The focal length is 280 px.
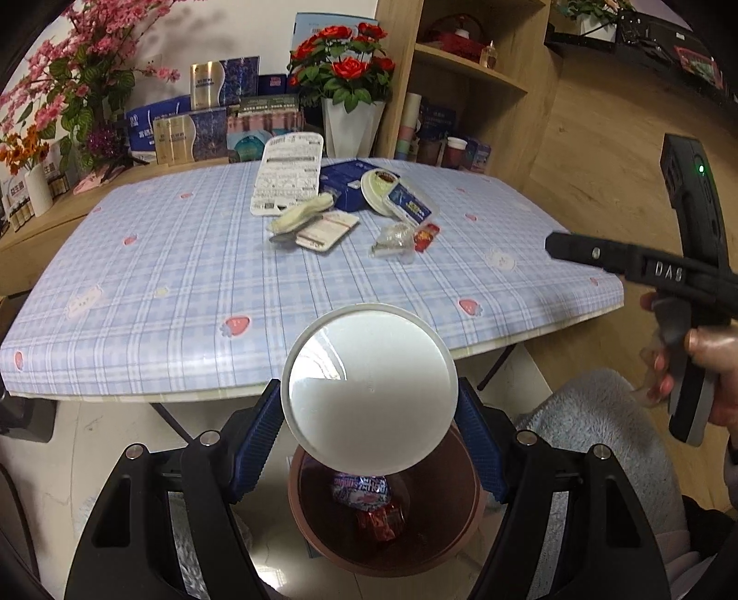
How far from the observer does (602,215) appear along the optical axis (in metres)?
0.58

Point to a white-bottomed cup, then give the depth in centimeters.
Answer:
(369, 393), 10.8 centimeters

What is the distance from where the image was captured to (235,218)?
0.39m

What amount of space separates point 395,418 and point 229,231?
0.37 metres

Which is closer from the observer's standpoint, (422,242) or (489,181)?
(422,242)

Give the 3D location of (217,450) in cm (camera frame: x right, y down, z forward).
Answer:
(-4.2, 4.1, 6.5)

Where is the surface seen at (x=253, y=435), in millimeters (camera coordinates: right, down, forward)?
(-35, 39, 75)

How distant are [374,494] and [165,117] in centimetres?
115.6

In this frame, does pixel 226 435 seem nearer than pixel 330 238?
Yes

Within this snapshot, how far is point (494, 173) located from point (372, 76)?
21.82 inches

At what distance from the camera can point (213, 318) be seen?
25.4 cm

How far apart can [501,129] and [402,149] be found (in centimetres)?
39.6

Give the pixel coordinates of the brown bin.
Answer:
(385,552)

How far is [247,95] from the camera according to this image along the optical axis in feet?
2.05

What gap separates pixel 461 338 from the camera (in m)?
0.30

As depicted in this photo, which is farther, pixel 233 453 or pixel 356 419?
pixel 356 419

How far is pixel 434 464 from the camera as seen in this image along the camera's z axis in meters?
0.43

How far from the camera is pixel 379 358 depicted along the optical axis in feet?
0.37

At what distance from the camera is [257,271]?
12.31 inches
